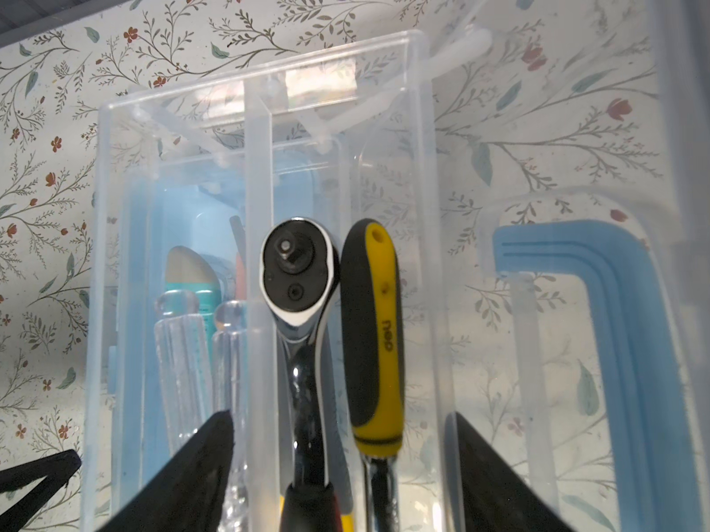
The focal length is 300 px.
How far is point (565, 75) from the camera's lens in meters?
0.238

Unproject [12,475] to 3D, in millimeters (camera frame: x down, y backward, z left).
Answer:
(112, -158, 194)

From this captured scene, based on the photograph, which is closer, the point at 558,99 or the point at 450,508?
the point at 450,508

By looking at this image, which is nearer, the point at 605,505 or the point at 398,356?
the point at 398,356

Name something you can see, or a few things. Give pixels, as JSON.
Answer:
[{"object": "yellow-black screwdriver", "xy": [376, 331]}, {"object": "ratchet", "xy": [297, 271]}]

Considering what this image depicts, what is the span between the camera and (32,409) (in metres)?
0.297

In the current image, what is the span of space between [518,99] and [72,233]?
1.484 ft

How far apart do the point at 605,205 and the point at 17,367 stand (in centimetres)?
57.5

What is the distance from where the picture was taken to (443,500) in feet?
0.661

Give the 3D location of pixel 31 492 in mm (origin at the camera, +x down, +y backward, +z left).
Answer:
(131, -173, 199)

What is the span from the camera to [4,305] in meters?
0.315

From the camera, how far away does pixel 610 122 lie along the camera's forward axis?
23.0 cm

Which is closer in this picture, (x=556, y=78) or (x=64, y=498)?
(x=556, y=78)

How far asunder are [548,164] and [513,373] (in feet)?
0.490

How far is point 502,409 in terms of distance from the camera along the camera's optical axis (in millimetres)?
226

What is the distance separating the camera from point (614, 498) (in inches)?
8.30

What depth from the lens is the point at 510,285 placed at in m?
0.232

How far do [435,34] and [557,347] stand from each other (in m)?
0.256
